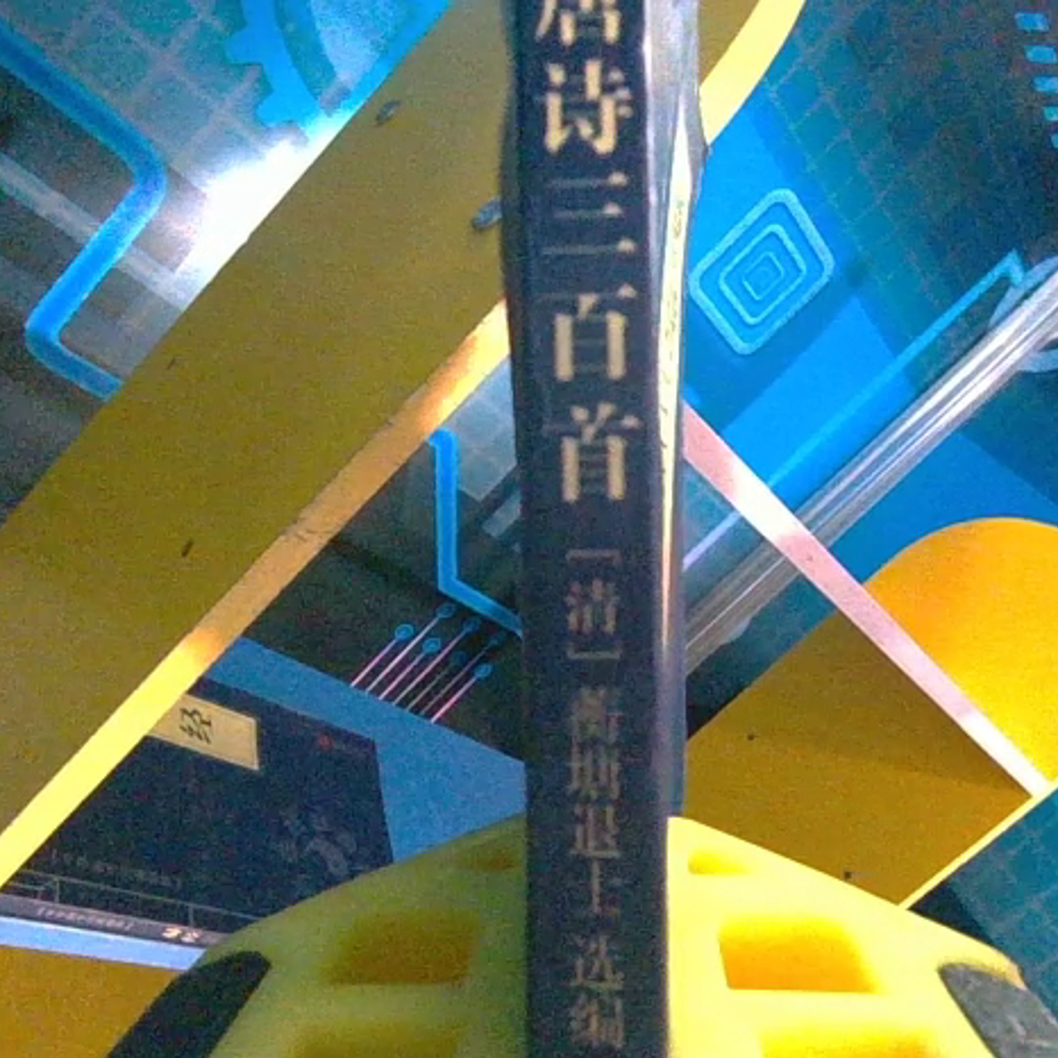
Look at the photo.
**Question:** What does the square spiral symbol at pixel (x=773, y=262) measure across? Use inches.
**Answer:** approximately 4.5 inches

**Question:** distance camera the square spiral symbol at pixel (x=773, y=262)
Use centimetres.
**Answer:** approximately 74.0 centimetres

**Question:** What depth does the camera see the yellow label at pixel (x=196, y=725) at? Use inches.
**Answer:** approximately 14.1 inches

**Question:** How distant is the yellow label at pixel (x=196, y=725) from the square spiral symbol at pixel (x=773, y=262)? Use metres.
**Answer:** approximately 0.584 metres

